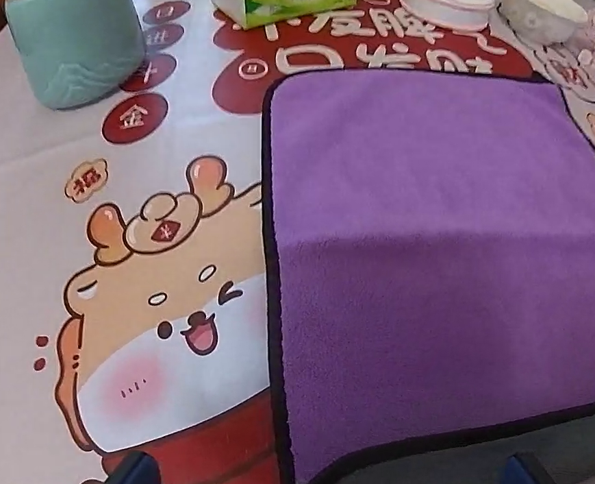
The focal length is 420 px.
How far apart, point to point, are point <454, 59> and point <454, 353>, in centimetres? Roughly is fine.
About 30 cm.
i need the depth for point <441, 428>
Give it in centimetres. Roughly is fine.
About 19 cm.
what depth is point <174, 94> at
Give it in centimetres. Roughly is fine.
About 33 cm.
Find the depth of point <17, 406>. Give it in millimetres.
About 196 mm.
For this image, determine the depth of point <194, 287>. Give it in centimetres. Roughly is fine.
About 24 cm.
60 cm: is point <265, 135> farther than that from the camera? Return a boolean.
False
